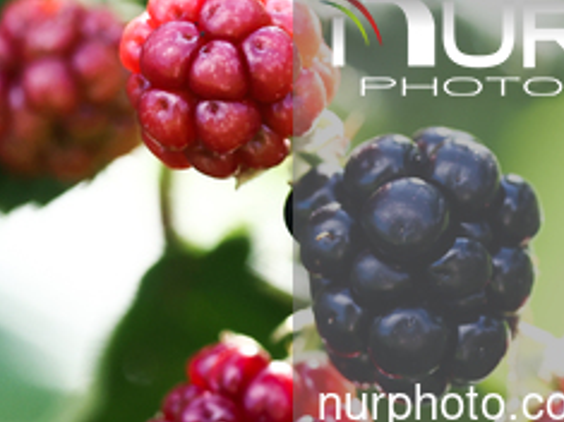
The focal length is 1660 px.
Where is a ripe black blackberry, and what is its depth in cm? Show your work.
Pixel: (416, 260)
Edges: (416, 387), (418, 133)
Size in the image = sqrt((418 - 416)^2 + (387 - 133)^2) = 254 px
Actual size: about 1.8 cm
Distance from the camera = focal length * actual size / size in the image = 1660 * 1.8 / 254 = 11.8 cm
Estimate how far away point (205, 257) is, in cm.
17.3
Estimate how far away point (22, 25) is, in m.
0.15
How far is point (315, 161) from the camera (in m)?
0.12
